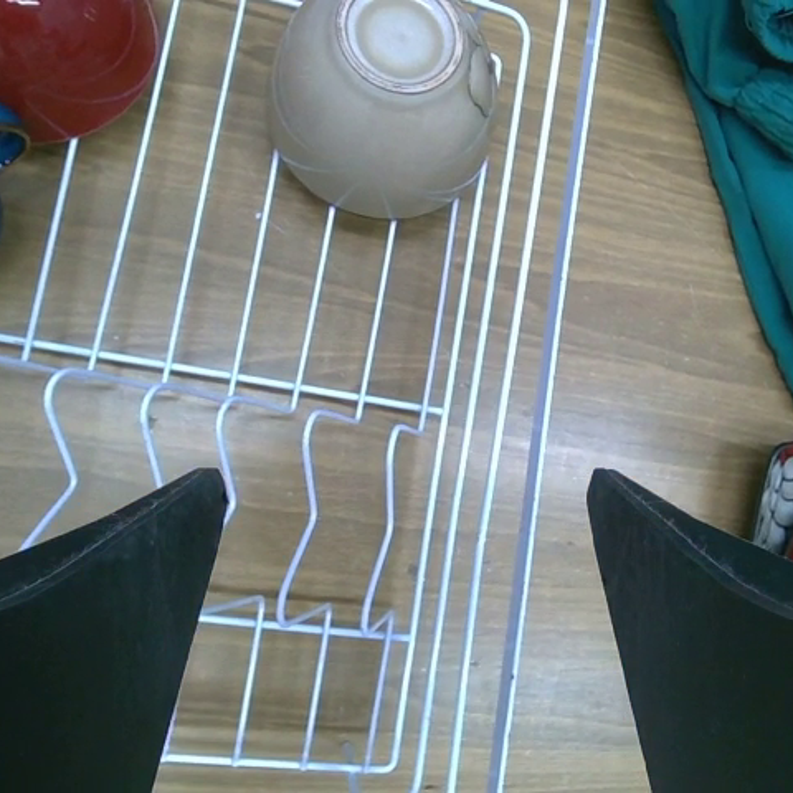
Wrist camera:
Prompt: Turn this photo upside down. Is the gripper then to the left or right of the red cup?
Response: left

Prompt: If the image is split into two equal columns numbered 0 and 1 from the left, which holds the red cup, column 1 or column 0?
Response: column 0

